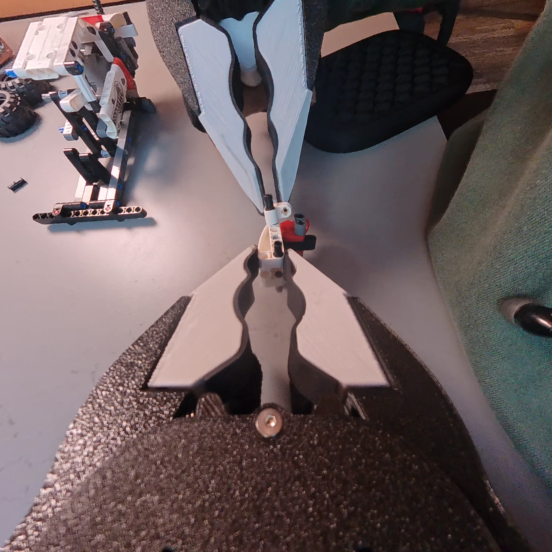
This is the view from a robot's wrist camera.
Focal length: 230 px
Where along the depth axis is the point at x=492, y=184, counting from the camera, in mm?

127

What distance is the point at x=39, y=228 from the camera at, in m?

0.218

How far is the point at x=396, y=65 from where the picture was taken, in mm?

231

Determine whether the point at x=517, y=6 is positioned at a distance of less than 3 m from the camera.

Yes.

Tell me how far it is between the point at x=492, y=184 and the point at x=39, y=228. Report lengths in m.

0.353

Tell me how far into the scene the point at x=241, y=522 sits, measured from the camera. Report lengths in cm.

3.9

